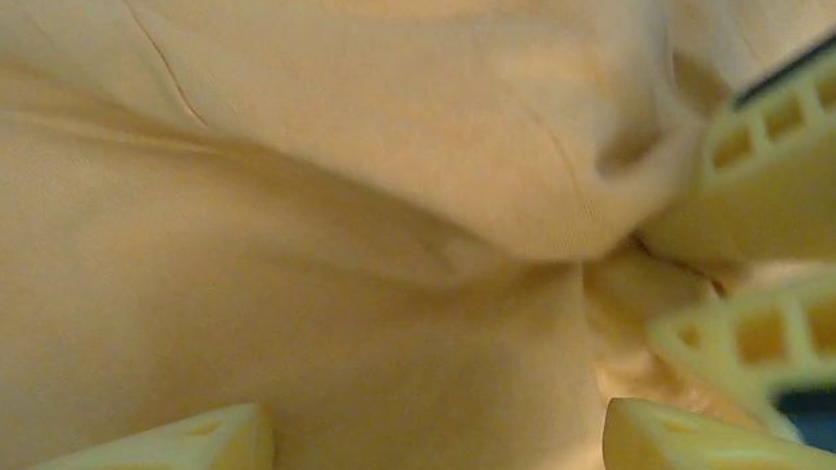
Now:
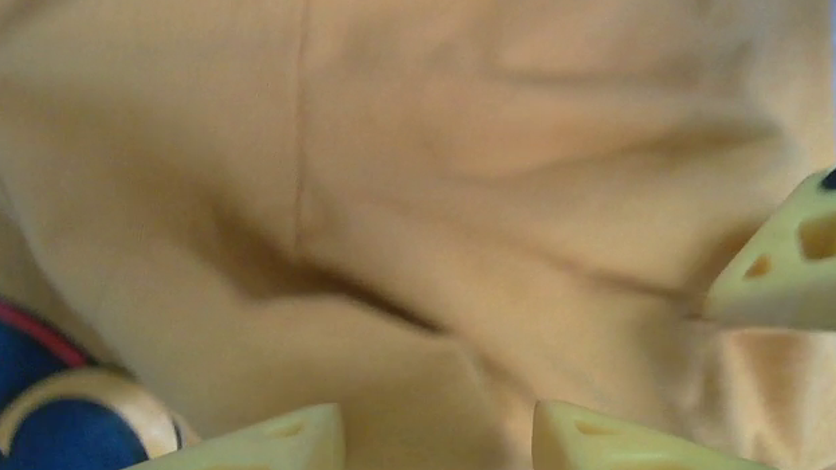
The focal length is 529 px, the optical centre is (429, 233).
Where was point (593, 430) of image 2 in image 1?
on the gripper
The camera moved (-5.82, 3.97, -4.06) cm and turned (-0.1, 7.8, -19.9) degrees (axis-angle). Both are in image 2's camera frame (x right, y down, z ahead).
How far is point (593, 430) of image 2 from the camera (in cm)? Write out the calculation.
Match in image 1: it moves with the camera, so can't triangulate
Estimated depth ≈ 7.8 cm
